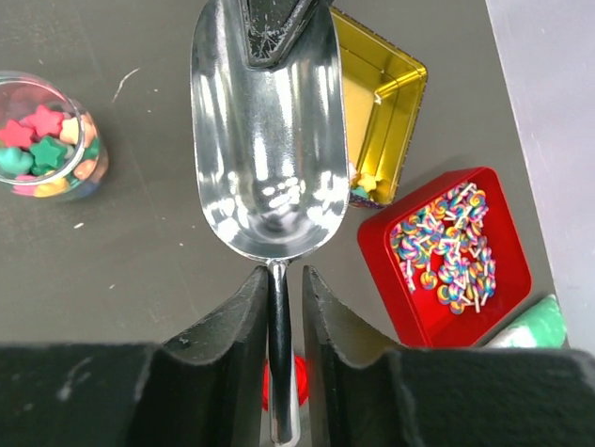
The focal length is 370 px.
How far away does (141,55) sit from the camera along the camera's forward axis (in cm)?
34.3

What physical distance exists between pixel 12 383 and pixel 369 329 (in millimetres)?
70

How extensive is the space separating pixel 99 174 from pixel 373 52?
1.021ft

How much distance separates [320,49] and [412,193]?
36.4cm

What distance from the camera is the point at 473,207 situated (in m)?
0.480

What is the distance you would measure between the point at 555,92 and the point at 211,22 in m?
0.530

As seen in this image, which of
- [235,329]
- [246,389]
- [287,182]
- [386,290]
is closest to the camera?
[246,389]

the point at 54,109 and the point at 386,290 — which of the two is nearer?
the point at 54,109

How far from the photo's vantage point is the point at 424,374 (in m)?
0.033

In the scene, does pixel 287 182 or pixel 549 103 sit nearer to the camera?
pixel 287 182

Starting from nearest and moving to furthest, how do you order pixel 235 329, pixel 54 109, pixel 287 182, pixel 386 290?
pixel 235 329
pixel 287 182
pixel 54 109
pixel 386 290

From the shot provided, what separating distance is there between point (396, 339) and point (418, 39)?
38.6 cm

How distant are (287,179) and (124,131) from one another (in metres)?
0.265

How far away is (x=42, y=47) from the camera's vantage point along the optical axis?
0.312 m

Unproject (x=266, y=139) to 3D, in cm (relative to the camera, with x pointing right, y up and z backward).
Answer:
(-1.1, 3.0, -13.4)

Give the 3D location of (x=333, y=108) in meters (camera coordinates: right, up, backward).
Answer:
(0.013, 0.041, -0.131)

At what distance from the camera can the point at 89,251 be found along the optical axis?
327mm

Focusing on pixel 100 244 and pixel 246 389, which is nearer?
pixel 246 389

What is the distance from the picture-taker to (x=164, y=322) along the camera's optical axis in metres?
0.352

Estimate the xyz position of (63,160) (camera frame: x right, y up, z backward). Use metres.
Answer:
(-0.177, 0.048, -0.276)

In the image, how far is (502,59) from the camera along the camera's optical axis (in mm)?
534

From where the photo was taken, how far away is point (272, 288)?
12.5 centimetres

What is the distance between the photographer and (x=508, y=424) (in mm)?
30
